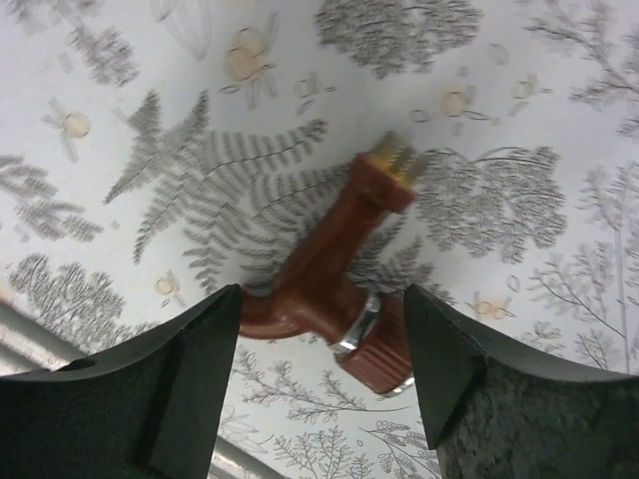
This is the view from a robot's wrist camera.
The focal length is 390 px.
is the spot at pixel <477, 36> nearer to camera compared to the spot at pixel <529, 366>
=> no
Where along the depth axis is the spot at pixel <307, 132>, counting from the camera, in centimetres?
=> approx. 15.0 cm
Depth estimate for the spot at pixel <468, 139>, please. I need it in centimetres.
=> approx. 15.3 cm
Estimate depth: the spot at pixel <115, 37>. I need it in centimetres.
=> approx. 13.5 cm
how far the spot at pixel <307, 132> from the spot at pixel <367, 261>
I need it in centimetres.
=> approx. 6.2 cm
